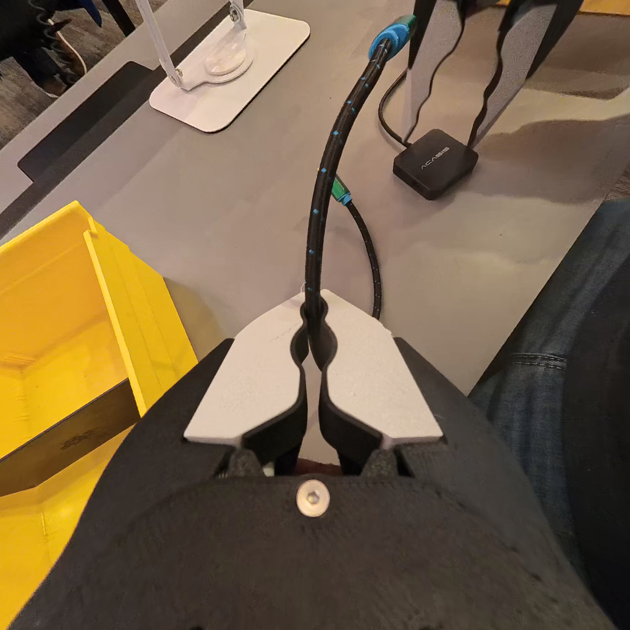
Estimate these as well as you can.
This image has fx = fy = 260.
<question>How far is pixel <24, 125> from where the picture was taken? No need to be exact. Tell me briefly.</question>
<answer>Looking through the camera, pixel <24, 125> is about 69 inches away.</answer>
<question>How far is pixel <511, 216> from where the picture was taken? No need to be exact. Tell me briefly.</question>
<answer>Looking through the camera, pixel <511, 216> is about 10 inches away.</answer>
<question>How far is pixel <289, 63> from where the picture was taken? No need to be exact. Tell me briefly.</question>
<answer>Looking through the camera, pixel <289, 63> is about 15 inches away.</answer>
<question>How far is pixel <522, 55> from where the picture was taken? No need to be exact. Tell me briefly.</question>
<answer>Looking through the camera, pixel <522, 55> is about 8 inches away.</answer>
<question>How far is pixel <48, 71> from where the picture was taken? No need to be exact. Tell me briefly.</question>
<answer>Looking through the camera, pixel <48, 71> is about 52 inches away.</answer>
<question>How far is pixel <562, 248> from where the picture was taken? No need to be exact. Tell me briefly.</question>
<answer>Looking through the camera, pixel <562, 248> is about 9 inches away.</answer>
